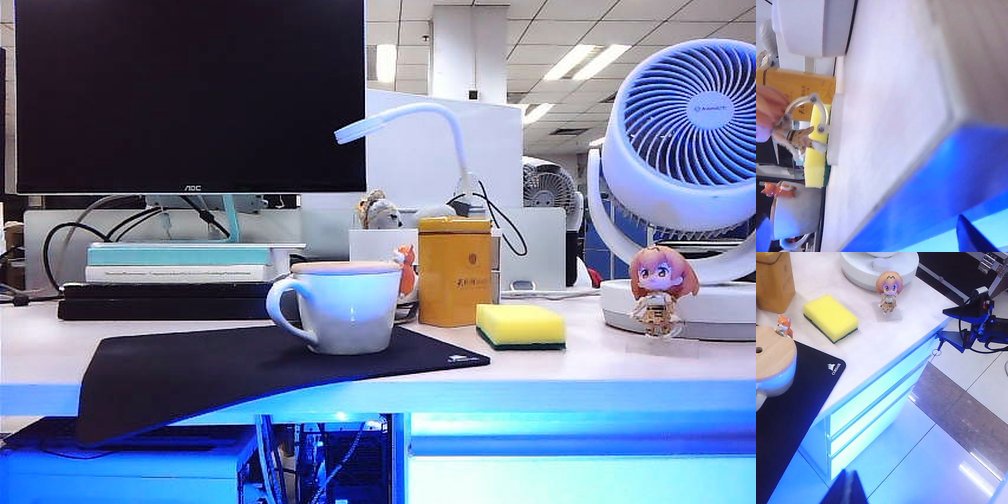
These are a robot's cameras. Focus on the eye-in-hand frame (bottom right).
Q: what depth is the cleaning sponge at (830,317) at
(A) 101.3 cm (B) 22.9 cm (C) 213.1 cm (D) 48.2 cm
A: (D)
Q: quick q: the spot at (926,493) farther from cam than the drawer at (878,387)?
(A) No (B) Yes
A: (B)
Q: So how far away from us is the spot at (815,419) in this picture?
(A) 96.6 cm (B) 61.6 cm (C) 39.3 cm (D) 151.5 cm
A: (C)
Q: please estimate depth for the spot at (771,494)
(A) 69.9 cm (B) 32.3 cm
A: (B)
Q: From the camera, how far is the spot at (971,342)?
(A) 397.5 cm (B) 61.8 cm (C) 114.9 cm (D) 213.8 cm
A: (B)
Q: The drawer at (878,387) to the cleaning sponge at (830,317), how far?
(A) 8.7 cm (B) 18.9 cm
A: (B)
